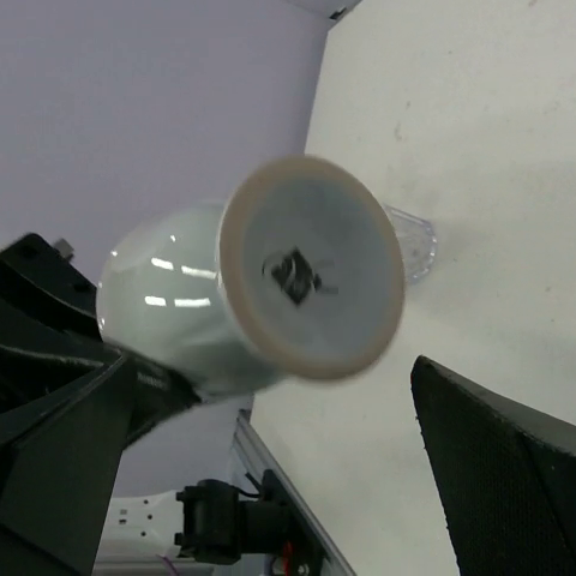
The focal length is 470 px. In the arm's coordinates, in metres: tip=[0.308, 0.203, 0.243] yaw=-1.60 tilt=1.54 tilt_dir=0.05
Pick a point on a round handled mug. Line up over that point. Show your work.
Round handled mug: pixel (268, 285)
Going straight down, the gripper lands at: (271, 352)
Gap right in the picture ≈ 0.026 m
Gap up in the picture ≈ 0.006 m
Picture right, in the arm's axes = (cos(yaw), sin(yaw)) = (cos(-1.60), sin(-1.60)) = (-0.029, -1.000)
Picture up, in the arm's axes = (-sin(yaw), cos(yaw)) = (1.000, -0.029)
Move = gap right * picture right + gap up * picture up = 0.026 * (-0.029, -1.000) + 0.006 * (1.000, -0.029) = (0.005, -0.026) m
New position = tip + move = (0.308, 0.203) + (0.005, -0.026) = (0.313, 0.177) m
Distance to move = sqrt(0.005^2 + (-0.026)^2) = 0.026 m
Lined up before the move (within 0.02 m)? 0.026 >= 0.02, so no
